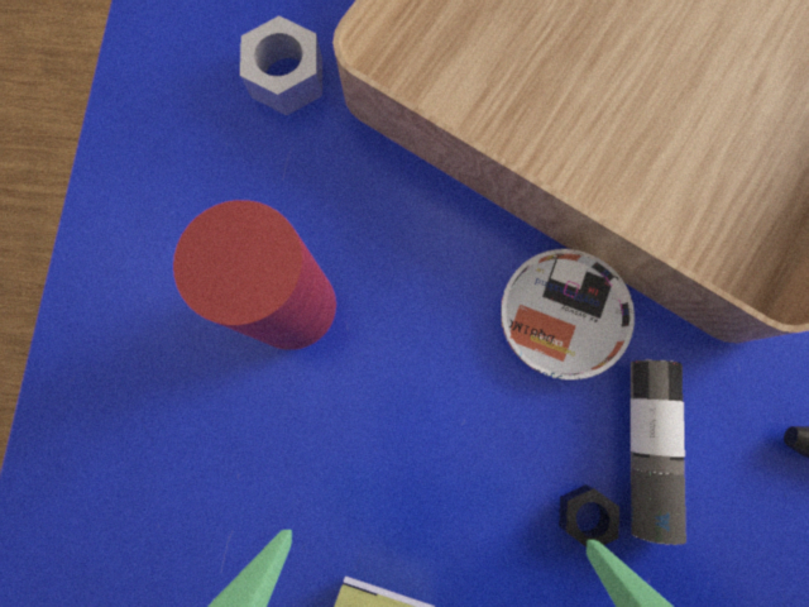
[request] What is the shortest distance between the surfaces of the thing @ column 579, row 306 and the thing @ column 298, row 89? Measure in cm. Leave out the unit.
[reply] 12
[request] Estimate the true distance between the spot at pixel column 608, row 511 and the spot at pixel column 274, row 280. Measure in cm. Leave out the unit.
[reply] 15
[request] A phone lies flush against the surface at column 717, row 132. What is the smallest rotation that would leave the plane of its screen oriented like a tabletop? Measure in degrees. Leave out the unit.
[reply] 0
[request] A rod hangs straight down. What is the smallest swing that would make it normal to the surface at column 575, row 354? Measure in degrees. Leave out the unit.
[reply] 0
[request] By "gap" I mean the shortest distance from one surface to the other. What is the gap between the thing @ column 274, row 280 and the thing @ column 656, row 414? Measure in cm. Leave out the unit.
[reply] 12
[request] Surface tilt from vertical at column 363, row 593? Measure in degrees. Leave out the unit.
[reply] 0
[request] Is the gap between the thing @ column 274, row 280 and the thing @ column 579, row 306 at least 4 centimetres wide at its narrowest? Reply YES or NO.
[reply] YES
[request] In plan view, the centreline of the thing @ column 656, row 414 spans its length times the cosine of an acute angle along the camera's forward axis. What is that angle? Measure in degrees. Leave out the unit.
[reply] 7
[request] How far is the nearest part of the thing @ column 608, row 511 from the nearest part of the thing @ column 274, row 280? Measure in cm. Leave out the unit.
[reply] 11
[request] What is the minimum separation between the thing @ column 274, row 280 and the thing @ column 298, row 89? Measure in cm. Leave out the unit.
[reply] 7
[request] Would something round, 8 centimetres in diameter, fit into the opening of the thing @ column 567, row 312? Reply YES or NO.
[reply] NO
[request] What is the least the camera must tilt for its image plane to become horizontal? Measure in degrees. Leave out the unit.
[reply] 11
